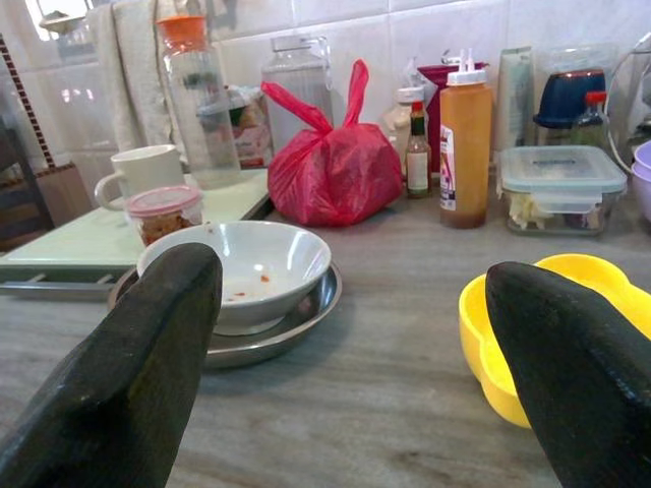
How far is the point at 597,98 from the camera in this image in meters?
0.531

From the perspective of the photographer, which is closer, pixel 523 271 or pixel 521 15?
pixel 523 271

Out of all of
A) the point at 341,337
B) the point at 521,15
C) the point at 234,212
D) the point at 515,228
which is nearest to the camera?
the point at 341,337

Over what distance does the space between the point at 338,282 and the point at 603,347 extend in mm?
281

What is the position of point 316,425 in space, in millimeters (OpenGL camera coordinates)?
(-8, -111, -246)

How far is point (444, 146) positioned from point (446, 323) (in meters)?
0.216

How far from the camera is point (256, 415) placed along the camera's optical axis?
0.258m

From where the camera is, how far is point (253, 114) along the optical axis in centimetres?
74.1

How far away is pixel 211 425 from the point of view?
255 millimetres

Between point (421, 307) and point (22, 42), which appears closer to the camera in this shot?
point (421, 307)

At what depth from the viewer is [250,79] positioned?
848 millimetres

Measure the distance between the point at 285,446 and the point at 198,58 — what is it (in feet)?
1.867

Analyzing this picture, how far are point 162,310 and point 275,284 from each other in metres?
0.297

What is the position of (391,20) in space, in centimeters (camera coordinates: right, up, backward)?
(10.5, 37.6, -70.0)

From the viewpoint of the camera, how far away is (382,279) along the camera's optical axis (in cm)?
39.3

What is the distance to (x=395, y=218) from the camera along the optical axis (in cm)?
52.7

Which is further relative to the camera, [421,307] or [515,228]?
[515,228]

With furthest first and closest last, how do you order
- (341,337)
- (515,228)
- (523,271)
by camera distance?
(515,228)
(341,337)
(523,271)

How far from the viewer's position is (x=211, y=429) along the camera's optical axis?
0.252m

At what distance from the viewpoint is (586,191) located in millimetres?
387

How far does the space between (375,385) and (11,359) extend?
311 mm

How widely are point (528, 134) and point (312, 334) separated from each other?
0.507 metres

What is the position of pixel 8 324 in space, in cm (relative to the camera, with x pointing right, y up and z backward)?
(-31.5, -8.3, -39.9)
